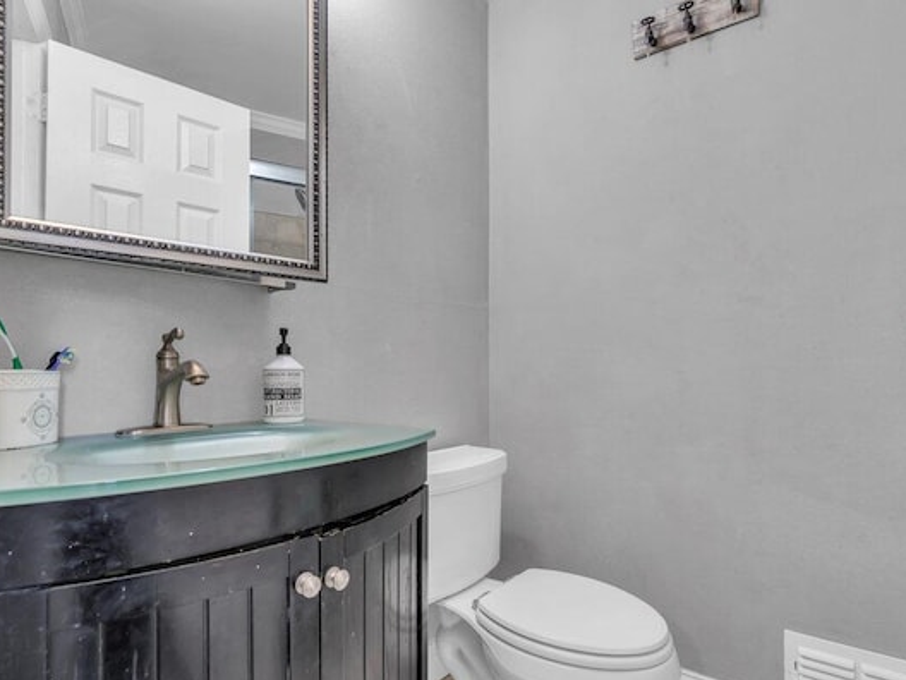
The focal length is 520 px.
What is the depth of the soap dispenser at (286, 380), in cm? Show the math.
Edge pixels: (283, 327), (283, 423)
Physical span ≈ 22.5 cm
Span in pixels = 423 - 327 = 96 px
Depth = focal length × physical span / span in pixels = 520 × 22.5 / 96 = 121.9 cm
